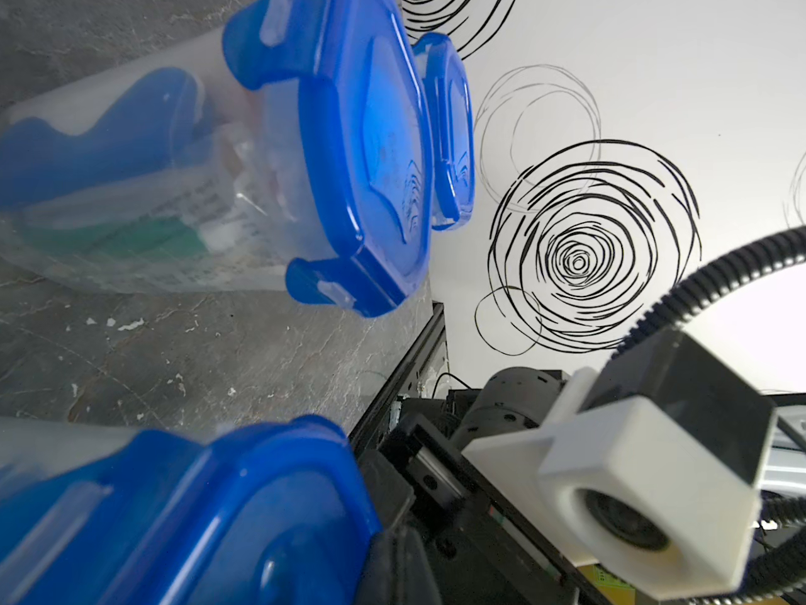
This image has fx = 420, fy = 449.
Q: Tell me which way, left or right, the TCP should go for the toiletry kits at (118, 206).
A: The answer is left.
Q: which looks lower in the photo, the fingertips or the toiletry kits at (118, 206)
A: In the photo, the fingertips appear lower than the toiletry kits at (118, 206).
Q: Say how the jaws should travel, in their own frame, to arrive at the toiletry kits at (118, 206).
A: It's 7.8 centimetres left, 5.6 centimetres up and 5.7 centimetres forward.
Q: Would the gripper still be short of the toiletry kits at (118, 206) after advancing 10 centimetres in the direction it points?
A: nope
